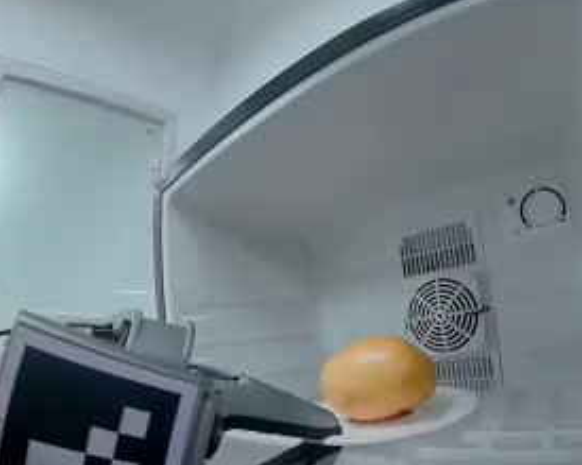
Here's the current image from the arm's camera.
Distance (the fan grille at x=444, y=313, the food at x=377, y=376) ... 0.157 m
larger camera distance the spot at x=266, y=160 or the food at x=377, y=376 ... The spot at x=266, y=160
larger camera distance the spot at x=141, y=194 or the spot at x=404, y=249 ... The spot at x=141, y=194
the spot at x=153, y=158 or the fan grille at x=444, y=313 in front ... The fan grille at x=444, y=313
the spot at x=249, y=88 distance from lens ... 1.800 m
